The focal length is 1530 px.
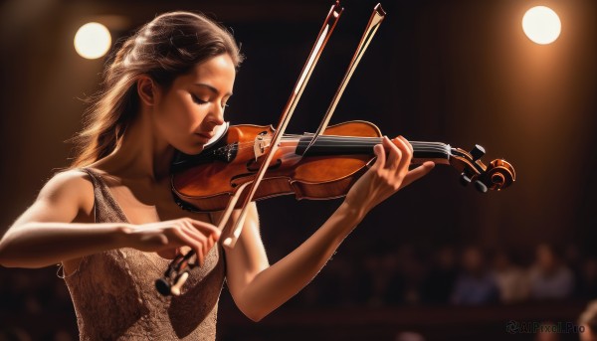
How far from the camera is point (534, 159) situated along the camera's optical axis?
14246mm

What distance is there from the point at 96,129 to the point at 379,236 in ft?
36.1

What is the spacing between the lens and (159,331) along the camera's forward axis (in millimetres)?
3104

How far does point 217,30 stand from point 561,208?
1109 centimetres

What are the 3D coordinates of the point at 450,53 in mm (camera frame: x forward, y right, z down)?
(14338, 1417, -1097)

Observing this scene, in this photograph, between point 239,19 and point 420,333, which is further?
point 239,19

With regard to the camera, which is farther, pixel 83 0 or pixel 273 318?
pixel 83 0

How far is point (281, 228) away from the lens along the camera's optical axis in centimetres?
1480

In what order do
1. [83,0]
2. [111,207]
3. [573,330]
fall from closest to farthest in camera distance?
[111,207], [573,330], [83,0]

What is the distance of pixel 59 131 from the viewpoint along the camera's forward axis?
1457 cm

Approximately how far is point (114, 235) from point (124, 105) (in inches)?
33.0

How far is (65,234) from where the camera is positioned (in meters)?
2.63

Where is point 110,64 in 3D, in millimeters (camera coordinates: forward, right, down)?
(3661, -447, -254)

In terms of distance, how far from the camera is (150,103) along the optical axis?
3264 mm

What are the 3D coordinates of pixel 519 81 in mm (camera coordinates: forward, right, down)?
(13813, 1992, -806)

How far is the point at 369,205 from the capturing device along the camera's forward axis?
2978 millimetres

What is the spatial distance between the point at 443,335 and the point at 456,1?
16.3 feet

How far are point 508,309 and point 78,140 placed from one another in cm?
667

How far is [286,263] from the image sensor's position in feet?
10.0

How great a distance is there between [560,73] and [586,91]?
285 mm

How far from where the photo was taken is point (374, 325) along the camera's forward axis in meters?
9.91

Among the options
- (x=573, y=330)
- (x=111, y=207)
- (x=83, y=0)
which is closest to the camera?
(x=111, y=207)

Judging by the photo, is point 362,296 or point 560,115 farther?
point 560,115
